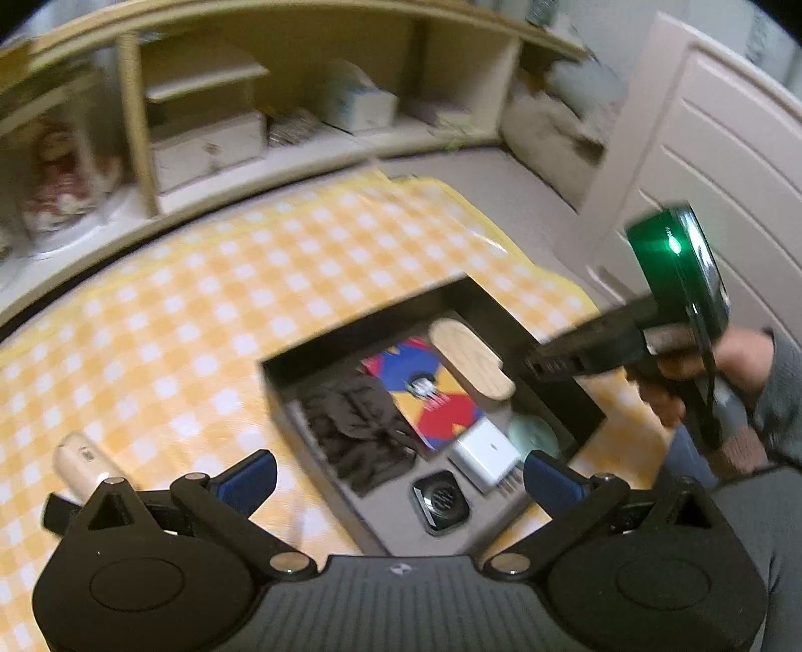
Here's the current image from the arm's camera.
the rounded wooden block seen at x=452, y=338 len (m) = 0.096
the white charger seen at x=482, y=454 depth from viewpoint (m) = 0.271
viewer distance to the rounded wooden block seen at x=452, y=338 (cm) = 33.5
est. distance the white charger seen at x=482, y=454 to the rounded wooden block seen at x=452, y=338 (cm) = 11.2
